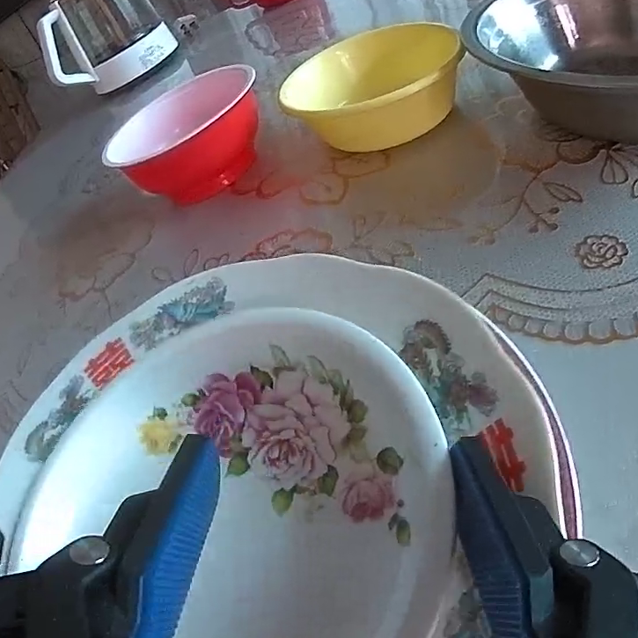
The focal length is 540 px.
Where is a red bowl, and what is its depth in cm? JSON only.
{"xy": [187, 146], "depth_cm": 29.5}
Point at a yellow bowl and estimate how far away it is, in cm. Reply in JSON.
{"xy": [353, 86], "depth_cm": 33.9}
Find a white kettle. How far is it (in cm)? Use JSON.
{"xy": [104, 15], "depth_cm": 59.0}
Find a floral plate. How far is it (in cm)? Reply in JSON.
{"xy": [319, 583], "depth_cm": 13.6}
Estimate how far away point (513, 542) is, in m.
0.079
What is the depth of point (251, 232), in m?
0.297
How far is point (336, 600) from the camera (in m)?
0.129
